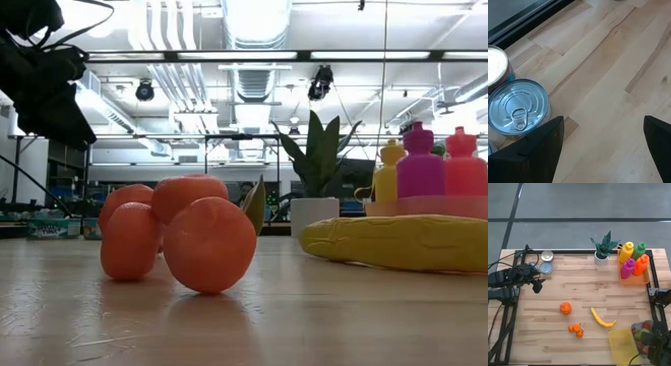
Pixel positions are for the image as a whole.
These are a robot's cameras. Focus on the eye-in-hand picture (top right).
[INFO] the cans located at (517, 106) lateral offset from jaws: Left 0.11m.
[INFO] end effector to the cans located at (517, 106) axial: 0.11m.
